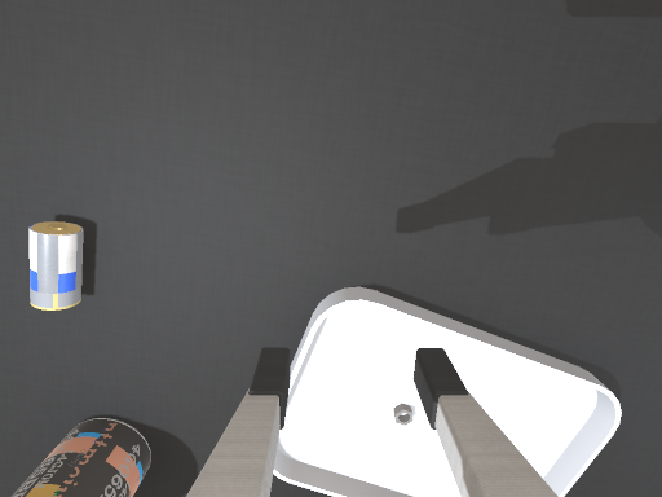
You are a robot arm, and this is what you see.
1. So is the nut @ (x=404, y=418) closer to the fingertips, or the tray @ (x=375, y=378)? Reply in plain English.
Of the nut @ (x=404, y=418) and the tray @ (x=375, y=378), the fingers are closer to the tray.
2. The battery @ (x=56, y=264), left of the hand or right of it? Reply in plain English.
To reach the battery @ (x=56, y=264), the hand has to go left.
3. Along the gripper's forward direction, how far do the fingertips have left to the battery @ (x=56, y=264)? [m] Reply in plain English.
The remaining forward travel before the fingers are even with the battery @ (x=56, y=264) is 0.102 meters.
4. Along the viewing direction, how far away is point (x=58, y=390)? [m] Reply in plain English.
Measured from the camera, point (x=58, y=390) is 0.260 meters away.
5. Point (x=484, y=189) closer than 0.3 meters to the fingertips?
yes
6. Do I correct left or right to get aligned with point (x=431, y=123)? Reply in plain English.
Relative to the gripper, point (x=431, y=123) is on the right.
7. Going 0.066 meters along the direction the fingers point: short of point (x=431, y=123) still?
yes
